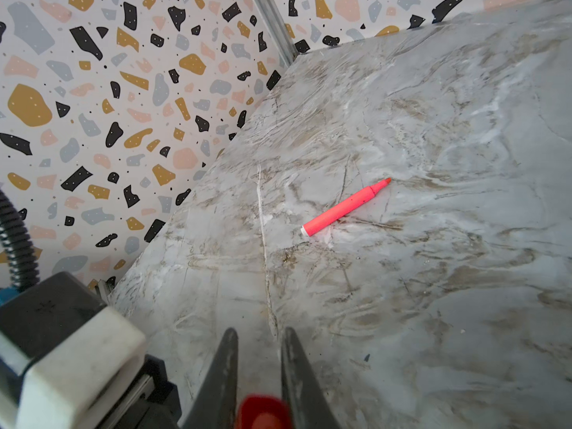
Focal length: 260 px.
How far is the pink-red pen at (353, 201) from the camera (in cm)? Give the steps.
Real span ≈ 11.9 cm
Endpoints: (305, 232), (390, 179)
Apparent span = √((390 − 305)² + (232 − 179)²) = 100 px
Depth = focal length × real span / apparent span = 260 × 11.9 / 100 = 30.9 cm
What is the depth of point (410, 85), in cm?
40.4
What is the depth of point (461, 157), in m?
0.292
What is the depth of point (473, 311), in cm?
21.2
